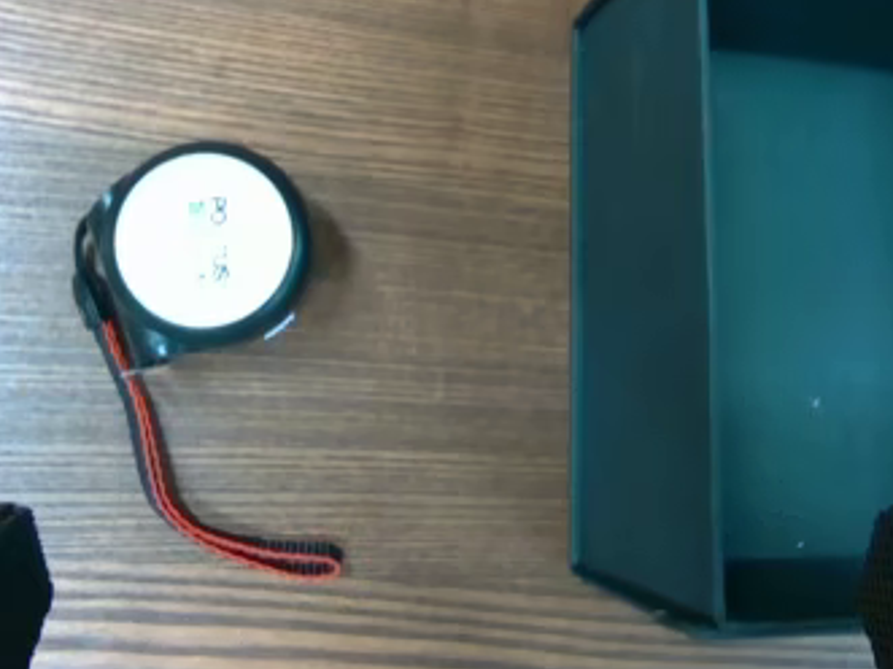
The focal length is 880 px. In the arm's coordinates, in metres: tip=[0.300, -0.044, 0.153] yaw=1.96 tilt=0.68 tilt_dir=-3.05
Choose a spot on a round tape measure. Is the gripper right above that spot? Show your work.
Round tape measure: pixel (209, 249)
Spot straight below the gripper: (324, 459)
Gap right in the picture: about -0.034 m
Gap up in the picture: about 0.054 m
Picture right, in the arm's axes = (cos(yaw), sin(yaw)) = (cos(1.96), sin(1.96)) = (-0.379, 0.925)
Picture up, in the arm's axes = (-sin(yaw), cos(yaw)) = (-0.925, -0.379)
Move = gap right * picture right + gap up * picture up = -0.034 * (-0.379, 0.925) + 0.054 * (-0.925, -0.379) = (-0.037, -0.052) m
New position = tip + move = (0.300, -0.044) + (-0.037, -0.052) = (0.263, -0.096) m
Length of the move = sqrt((-0.037)^2 + (-0.052)^2) = 0.064 m
Lined up (within 0.02 m)? 0.064 >= 0.02, so no
